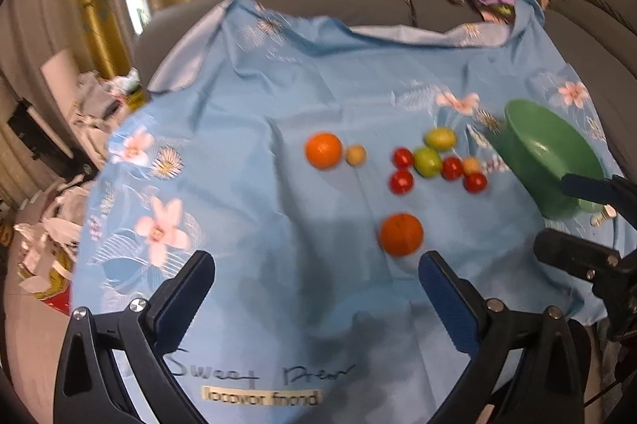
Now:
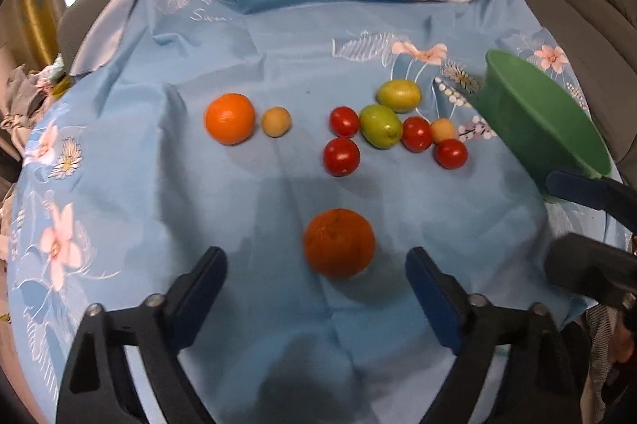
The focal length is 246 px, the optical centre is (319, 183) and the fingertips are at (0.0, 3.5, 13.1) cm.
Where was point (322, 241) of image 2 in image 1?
[393, 230]
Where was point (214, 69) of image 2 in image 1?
[305, 111]
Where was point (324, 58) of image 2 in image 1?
[387, 107]
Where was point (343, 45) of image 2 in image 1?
[400, 97]
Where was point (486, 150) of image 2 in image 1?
[500, 180]
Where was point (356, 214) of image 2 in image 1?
[413, 217]
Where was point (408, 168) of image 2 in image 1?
[446, 191]
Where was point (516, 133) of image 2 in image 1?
[524, 168]
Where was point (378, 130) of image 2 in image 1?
[426, 166]
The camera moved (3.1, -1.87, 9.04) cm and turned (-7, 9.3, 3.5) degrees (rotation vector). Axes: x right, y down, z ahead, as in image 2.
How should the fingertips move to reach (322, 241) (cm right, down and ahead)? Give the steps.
Match in image 1: (393, 230)
Lens distortion: small
Corrected for the turn = (393, 230) rotated by (7, -9.3, -3.5) degrees = (352, 195)
Shift in y = 195 − 241 = -46 px
Pixels from centre = 195 − 183 = 12 px
Depth = (focal length × move down − pixels from centre × move ahead) ÷ shift = (246 × (-1.87) − 12 × 9.04) ÷ (-46) = (-460.02 − 108.48) ÷ (-46) = -568.5 ÷ (-46) = 12.4 cm
Right of the camera = (x − centre x) × depth ÷ focal length = (322 − 319) × 12.4 ÷ 246 = 0.2 cm
Down from the camera = (y − centre y) × depth ÷ focal length = (241 − 183) × 12.4 ÷ 246 = 2.9 cm
From the fingertips = (right, down, depth) − fingertips = (0.2, 2.9, 12.4) − (0.0, 3.5, 13.1) = (0.2, -0.6, -0.7) cm
Would the fingertips close on that exact spot? yes
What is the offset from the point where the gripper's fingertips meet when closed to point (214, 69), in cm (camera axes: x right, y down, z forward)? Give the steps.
Match in image 1: (305, 111)
Lens distortion: too large to triangulate
Depth by eye ≈ 22.1 cm
Right of the camera ≈ -11.1 cm
Down from the camera ≈ -12.0 cm
From the fingertips = (right, down, depth) − fingertips = (-11.1, -12.0, 22.1) − (0.0, 3.5, 13.1) = (-11.1, -15.5, 9.0) cm
Would the fingertips close on that exact spot? no
